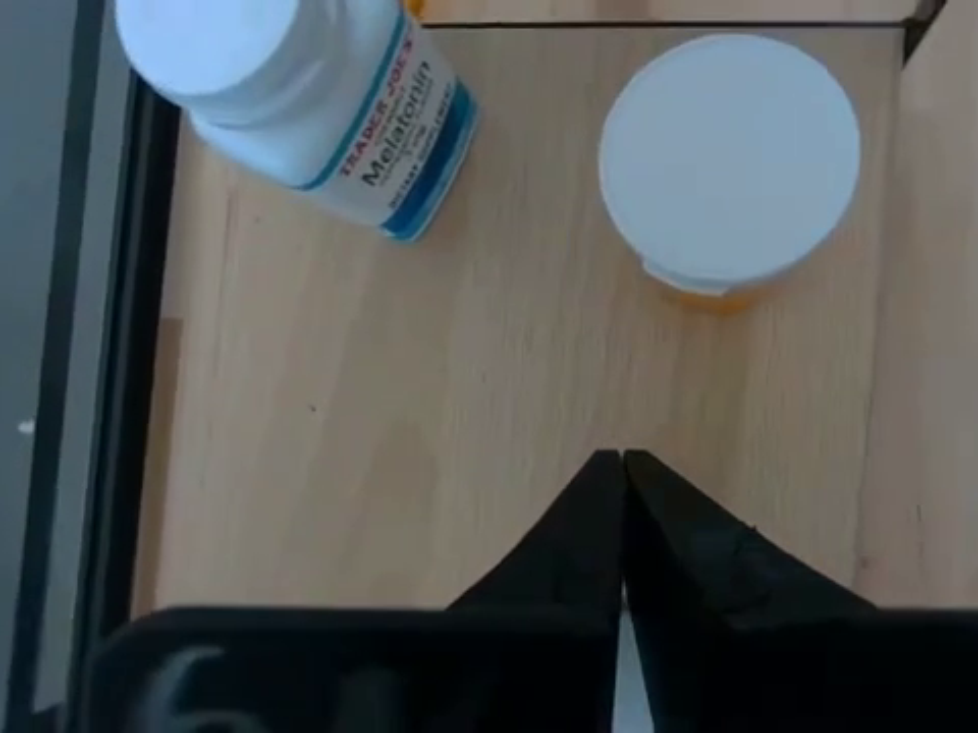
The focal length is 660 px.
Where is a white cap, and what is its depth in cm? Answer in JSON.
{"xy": [732, 129], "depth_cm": 11.4}
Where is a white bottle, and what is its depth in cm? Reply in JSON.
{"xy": [314, 84], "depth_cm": 12.5}
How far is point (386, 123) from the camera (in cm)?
14.9
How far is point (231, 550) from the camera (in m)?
0.202
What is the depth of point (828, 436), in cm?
17.0
